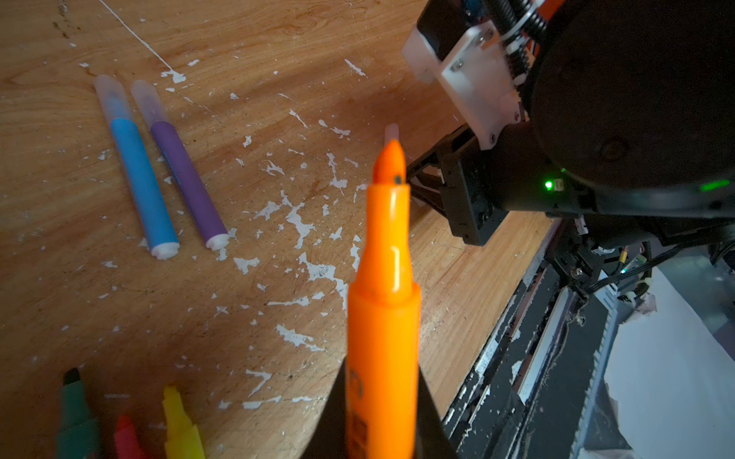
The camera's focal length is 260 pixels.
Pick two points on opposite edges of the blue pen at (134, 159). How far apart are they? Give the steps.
Actual size ≈ 13.6 cm
Edges: (106, 75), (168, 257)
Size in pixels = √((168 − 106)² + (257 − 75)²) = 192 px
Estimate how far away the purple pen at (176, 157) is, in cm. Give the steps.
Actual size ≈ 13.6 cm
Edges: (138, 80), (221, 248)
Size in pixels = √((221 − 138)² + (248 − 80)²) = 187 px
Depth = focal length × actual size / size in pixels = 260 × 13.6 / 187 = 18.9 cm
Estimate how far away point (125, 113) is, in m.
0.186
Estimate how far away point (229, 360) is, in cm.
16.9
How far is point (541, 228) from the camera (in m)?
0.326
